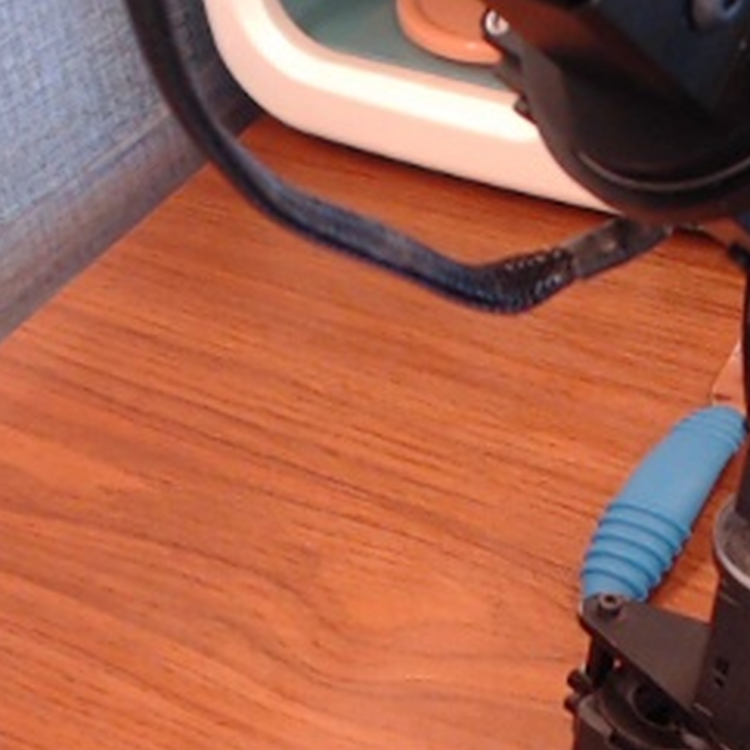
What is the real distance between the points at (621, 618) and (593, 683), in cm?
1.6
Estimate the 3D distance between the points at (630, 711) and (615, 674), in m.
0.009
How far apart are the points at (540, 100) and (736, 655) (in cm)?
13.9
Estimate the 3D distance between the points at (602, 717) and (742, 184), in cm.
17.8
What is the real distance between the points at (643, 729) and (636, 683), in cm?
1.0
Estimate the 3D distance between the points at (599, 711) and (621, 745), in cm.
0.8
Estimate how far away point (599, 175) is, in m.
0.240
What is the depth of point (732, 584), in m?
0.339
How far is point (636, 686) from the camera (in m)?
0.394
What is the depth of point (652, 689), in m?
0.399
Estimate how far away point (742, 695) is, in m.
0.363
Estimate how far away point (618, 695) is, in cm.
39.6
